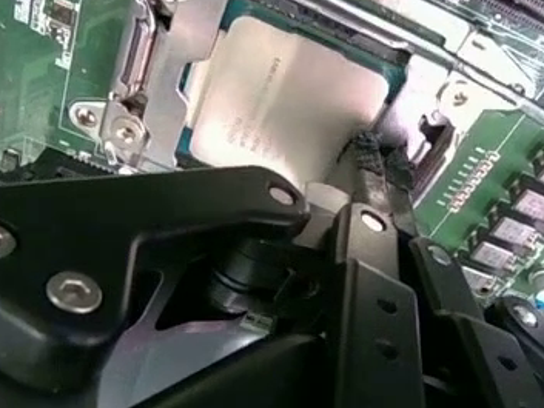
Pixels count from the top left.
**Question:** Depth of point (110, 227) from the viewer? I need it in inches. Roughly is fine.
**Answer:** About 3 in.

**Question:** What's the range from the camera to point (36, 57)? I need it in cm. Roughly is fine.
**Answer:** About 16 cm.

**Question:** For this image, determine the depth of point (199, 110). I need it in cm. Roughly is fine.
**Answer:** About 15 cm.

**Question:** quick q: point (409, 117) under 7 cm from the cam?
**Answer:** No.

